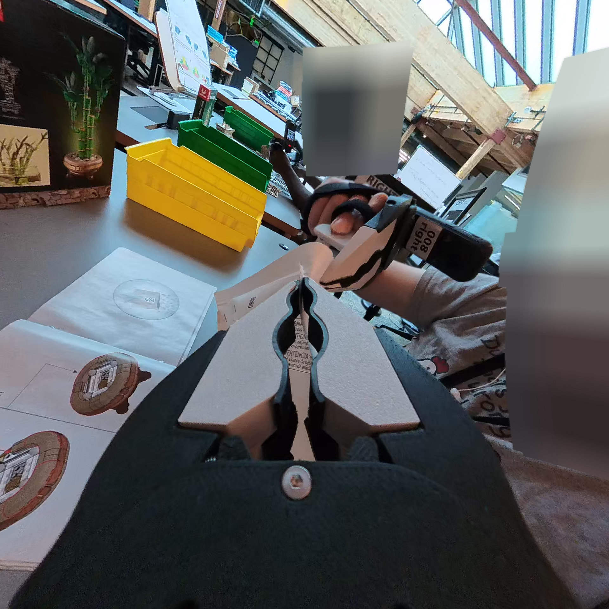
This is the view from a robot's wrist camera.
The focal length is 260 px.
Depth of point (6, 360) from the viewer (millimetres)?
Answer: 254 mm from the camera.
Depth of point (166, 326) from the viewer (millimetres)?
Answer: 382 mm from the camera.
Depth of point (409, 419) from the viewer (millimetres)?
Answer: 65 mm from the camera.
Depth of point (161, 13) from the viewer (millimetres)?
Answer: 973 mm from the camera.
